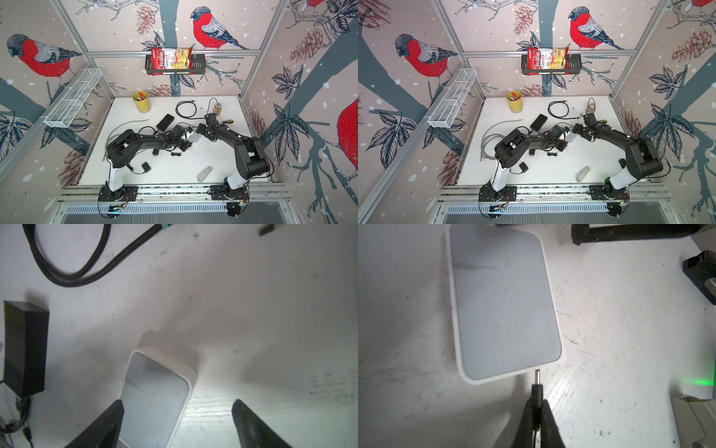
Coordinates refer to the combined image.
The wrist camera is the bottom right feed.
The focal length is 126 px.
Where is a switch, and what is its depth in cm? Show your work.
Position in the image: (501, 305)
Edge pixels: (451, 306), (550, 286)
Size in pixels = sqrt((550 - 451)**2 + (306 - 286)**2) = 101 px
Actual size ~ 6.9 cm
Depth = focal length * actual size / size in pixels = 126 * 6.9 / 101 = 8.6 cm
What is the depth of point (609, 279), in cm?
15.6
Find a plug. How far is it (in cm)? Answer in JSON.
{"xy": [537, 392], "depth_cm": 8.8}
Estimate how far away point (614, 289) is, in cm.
15.7
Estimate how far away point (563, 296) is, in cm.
12.8
